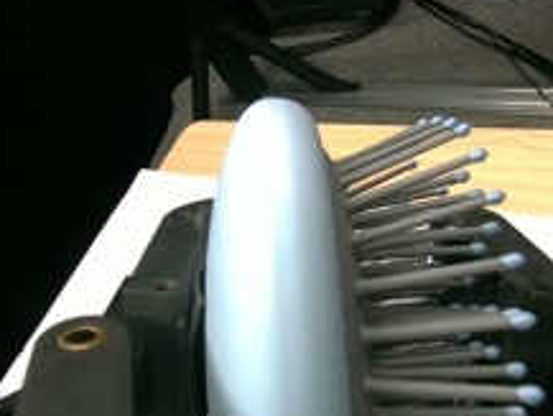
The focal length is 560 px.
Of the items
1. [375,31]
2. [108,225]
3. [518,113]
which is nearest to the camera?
[108,225]

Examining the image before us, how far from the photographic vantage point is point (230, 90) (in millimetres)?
1798

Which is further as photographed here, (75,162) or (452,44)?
(452,44)

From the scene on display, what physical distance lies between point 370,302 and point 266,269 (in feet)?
0.083

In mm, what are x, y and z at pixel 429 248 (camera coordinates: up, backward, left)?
(-7, -91, -25)

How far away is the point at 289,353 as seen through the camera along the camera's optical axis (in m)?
0.066

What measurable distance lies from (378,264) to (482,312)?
0.73 inches

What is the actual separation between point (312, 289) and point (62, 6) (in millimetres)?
1439

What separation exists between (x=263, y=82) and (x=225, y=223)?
1778 mm

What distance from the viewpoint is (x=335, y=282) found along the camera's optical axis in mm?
72

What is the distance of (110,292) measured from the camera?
573 mm

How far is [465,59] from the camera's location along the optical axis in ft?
4.829

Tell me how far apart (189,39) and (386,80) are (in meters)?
0.575

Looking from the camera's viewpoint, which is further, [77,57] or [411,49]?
[411,49]

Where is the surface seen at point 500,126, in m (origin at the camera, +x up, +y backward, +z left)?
(0.187, -1.269, -0.515)

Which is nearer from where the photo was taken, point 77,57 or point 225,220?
point 225,220

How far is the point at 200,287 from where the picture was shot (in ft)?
0.263

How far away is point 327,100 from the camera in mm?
1641

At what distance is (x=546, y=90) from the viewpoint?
4.138 ft

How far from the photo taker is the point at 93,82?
143.1cm

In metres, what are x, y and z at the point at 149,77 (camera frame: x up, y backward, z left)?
(0.383, -1.633, 0.375)

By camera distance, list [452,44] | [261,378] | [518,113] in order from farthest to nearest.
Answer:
[452,44]
[518,113]
[261,378]
